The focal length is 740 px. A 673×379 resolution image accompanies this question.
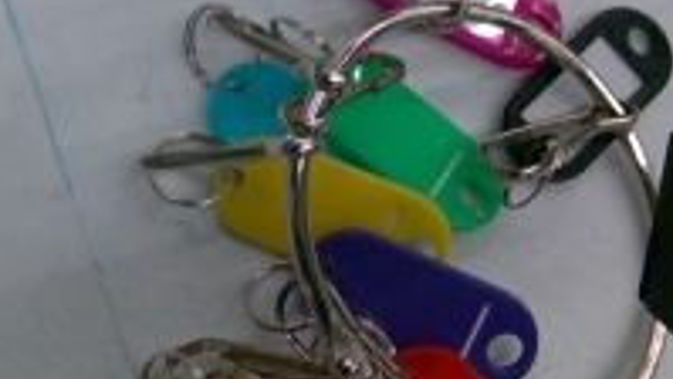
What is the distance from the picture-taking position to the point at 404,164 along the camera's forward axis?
15.1cm

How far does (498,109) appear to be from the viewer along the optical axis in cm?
16.6

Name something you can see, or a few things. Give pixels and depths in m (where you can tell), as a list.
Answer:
- metal key ring (596,82)
- yellow tag (333,204): 0.145 m
- green tag (417,140): 0.154 m

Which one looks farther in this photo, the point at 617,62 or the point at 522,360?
the point at 617,62

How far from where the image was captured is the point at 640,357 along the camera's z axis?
0.164 metres

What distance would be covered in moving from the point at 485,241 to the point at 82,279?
8.2cm

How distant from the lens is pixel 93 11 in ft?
0.489

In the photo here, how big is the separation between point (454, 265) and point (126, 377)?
0.227 ft

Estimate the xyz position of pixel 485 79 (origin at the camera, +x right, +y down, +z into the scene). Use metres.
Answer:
(0.032, -0.024, 0.166)

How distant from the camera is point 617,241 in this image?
16.6 centimetres

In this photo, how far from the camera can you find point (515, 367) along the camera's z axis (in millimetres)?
151

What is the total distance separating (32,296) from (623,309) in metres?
0.120

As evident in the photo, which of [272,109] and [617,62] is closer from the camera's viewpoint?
[272,109]

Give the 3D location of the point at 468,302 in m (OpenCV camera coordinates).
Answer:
(0.024, 0.021, 0.148)

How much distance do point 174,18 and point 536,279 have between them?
9.3 centimetres

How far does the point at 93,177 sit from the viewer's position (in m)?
0.144

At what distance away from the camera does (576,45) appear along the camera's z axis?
170mm
